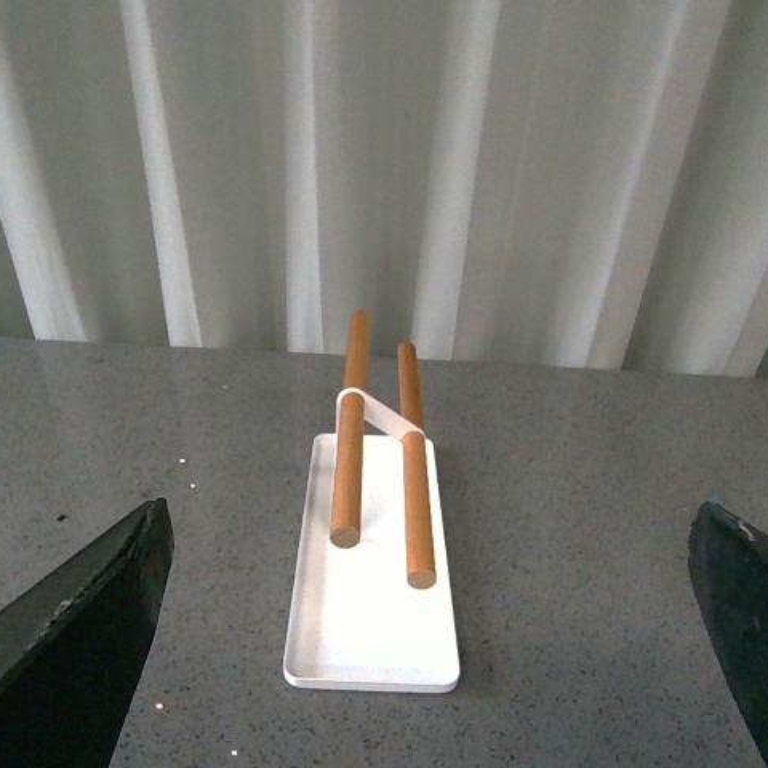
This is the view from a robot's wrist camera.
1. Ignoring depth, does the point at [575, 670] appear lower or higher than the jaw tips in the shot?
lower
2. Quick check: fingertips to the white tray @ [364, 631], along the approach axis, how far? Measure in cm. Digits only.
20.2
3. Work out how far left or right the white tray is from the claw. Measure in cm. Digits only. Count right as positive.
-1.0
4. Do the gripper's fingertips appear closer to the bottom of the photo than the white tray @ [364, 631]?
no
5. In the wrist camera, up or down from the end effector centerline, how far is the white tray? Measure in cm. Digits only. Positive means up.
-26.8
